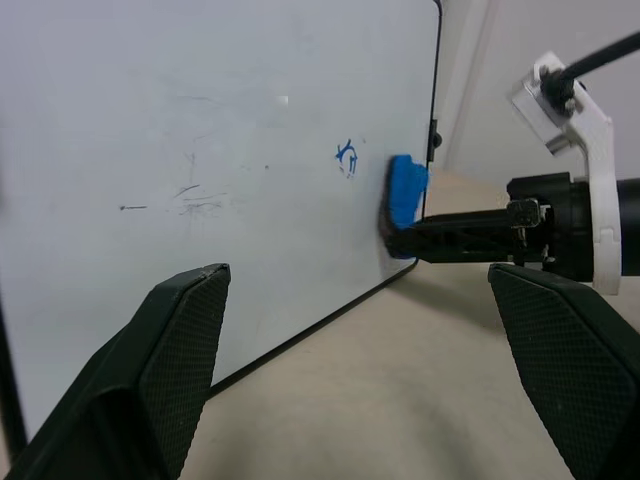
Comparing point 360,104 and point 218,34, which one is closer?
point 218,34

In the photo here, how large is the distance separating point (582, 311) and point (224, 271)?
0.079 metres

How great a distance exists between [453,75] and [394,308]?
0.713 metres

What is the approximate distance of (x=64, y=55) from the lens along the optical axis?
100 millimetres

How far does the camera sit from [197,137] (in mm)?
136

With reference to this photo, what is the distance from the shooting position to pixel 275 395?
0.175 metres

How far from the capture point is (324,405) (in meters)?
0.174

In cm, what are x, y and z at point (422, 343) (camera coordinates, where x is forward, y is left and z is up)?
(22.7, -5.9, -5.9)

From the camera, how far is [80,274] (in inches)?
4.41

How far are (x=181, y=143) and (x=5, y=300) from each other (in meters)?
0.067

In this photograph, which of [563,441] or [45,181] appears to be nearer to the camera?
[563,441]

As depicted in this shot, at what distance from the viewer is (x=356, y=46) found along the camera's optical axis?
199mm

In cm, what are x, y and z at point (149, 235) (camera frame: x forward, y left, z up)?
(12.8, 5.5, 0.2)

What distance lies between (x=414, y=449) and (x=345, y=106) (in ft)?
0.531

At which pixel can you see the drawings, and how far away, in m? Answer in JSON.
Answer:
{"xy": [347, 158], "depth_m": 0.213}

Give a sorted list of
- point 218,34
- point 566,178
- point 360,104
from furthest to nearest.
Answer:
point 360,104, point 566,178, point 218,34

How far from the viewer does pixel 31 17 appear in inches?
3.67

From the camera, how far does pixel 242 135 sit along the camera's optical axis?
152 millimetres
